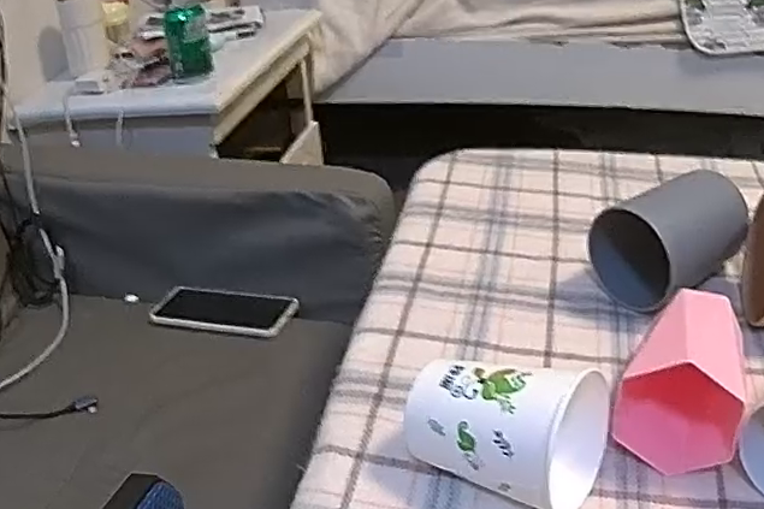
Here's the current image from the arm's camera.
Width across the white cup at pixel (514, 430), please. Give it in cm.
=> About 5.8 centimetres across.
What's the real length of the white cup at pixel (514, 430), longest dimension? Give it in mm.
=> That's around 99 millimetres.
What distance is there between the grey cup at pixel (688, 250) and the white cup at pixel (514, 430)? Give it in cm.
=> Roughly 19.4 centimetres.
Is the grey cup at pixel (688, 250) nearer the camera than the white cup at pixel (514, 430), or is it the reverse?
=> That's the white cup.
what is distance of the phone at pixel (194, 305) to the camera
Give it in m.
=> It's about 0.804 metres away.
